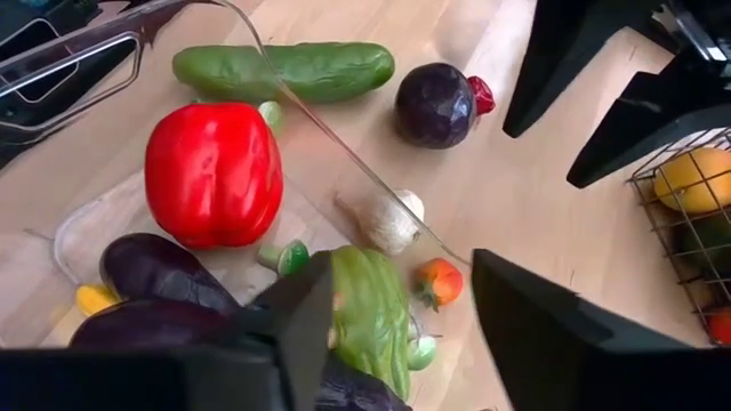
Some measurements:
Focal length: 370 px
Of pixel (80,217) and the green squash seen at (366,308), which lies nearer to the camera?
green squash seen at (366,308)

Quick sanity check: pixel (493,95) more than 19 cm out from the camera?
yep

